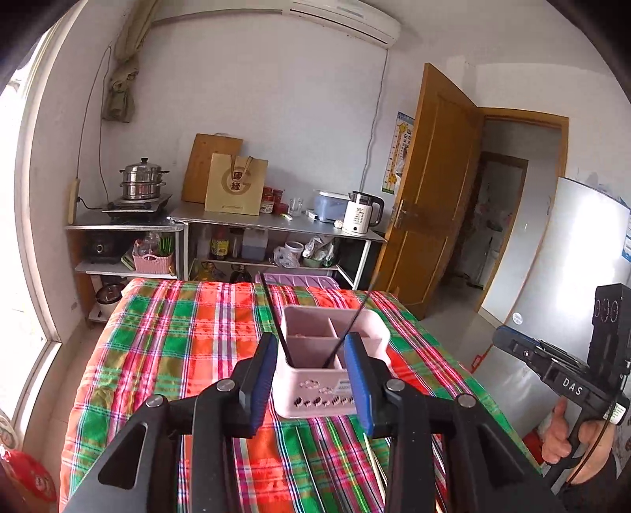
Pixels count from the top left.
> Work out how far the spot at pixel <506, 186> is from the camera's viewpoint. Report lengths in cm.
240.3 cm
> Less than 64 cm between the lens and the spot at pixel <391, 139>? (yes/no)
no
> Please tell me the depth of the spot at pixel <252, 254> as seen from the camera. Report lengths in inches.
59.9 in
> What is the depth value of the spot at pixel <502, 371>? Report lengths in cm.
80.1 cm
